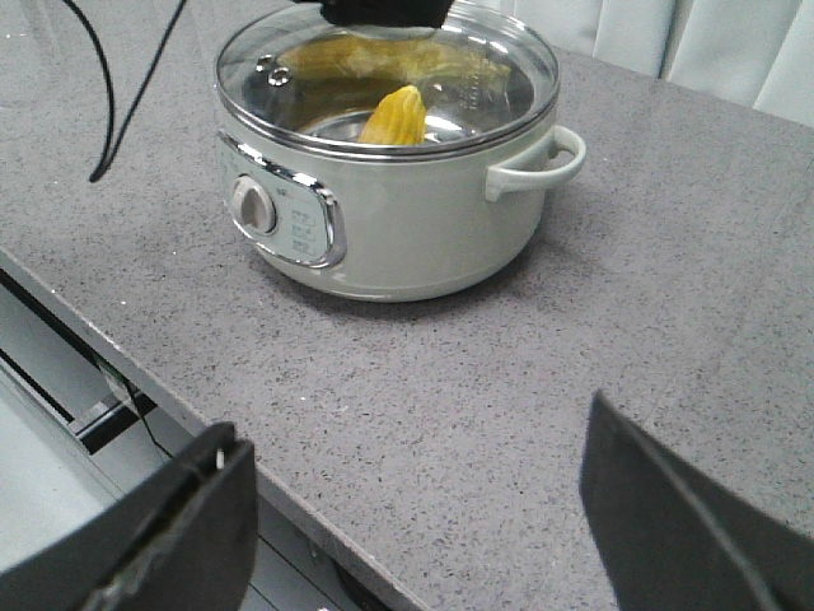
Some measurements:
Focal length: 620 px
> Moving forward 46 cm along where it's aimed, does the hand stay short of the knob?
no
> Aligning with the bright yellow corn seen at (397, 120). Lateral correction? Vertical correction (centimetres)?
left by 1.1 cm, then up by 2.4 cm
> Tell me how much farther the gripper must advance to line up with the bright yellow corn seen at (397, 120). Give it in centimetres.
40.3 cm
> The gripper must shift which way to line up with the knob, left or right?
left
